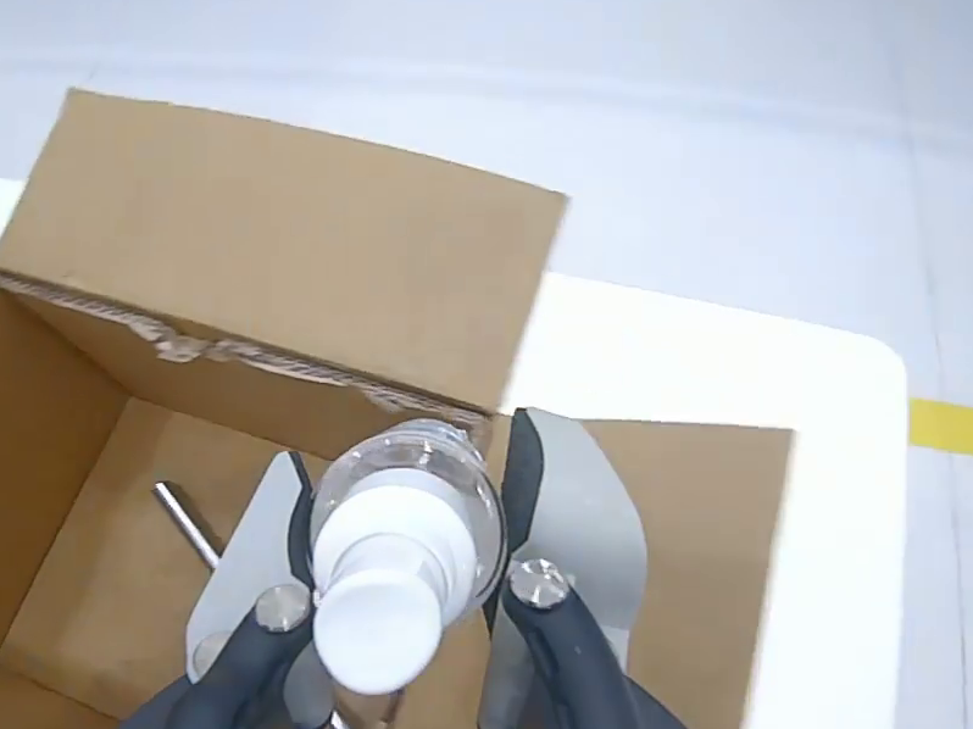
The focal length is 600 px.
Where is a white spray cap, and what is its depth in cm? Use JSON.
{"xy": [394, 558], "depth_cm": 8.2}
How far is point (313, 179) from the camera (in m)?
0.324
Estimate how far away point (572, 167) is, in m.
1.332
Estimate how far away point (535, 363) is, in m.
0.457
